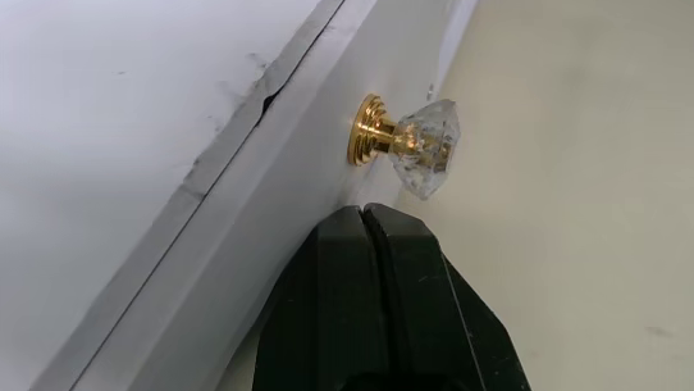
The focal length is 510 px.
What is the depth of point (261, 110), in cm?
6.7
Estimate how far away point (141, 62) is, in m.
0.070
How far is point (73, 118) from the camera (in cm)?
6.7
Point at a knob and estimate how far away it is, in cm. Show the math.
Pixel: (420, 144)
Endpoints: (354, 123), (453, 155)
Size in pixels = sqrt((453 - 354)^2 + (155 - 123)^2) = 104 px
True size: about 1.9 cm
Distance from the camera = focal length * true size / size in pixels = 510 * 1.9 / 104 = 9.3 cm
